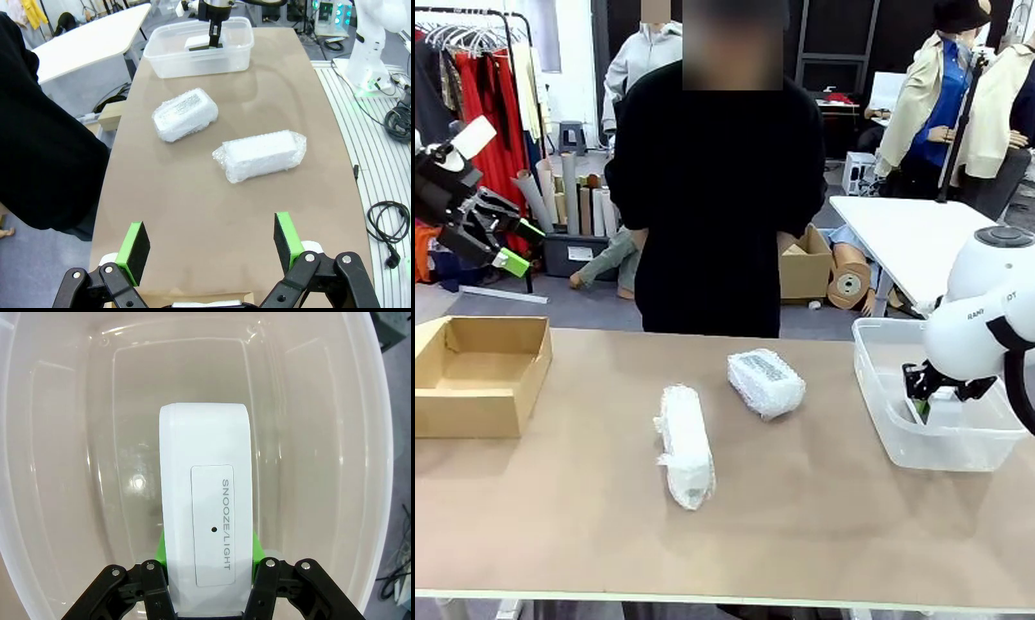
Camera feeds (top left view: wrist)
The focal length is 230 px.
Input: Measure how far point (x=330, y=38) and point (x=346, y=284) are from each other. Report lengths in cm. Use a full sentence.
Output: The distance separating point (x=330, y=38) and point (x=346, y=284) is roughly 293.8cm.
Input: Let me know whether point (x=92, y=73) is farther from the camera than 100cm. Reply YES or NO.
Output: YES
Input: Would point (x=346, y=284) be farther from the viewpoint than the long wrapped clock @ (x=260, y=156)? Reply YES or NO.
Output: NO
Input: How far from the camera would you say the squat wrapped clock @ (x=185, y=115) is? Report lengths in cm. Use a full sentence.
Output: The z-distance from the camera to the squat wrapped clock @ (x=185, y=115) is 53.1cm.
